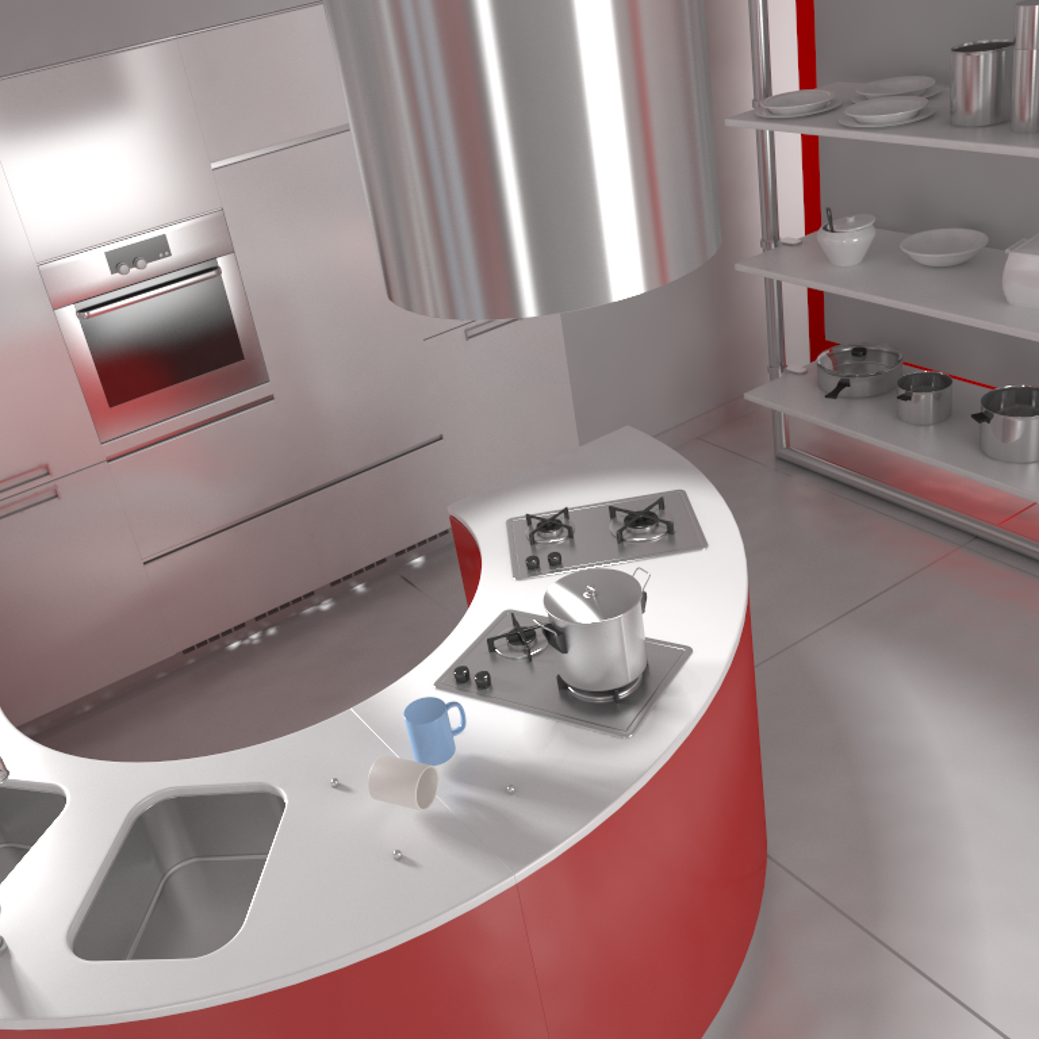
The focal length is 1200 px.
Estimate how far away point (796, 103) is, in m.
3.957
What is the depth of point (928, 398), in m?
4.066
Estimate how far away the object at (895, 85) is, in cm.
390.2
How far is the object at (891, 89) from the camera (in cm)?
390.9
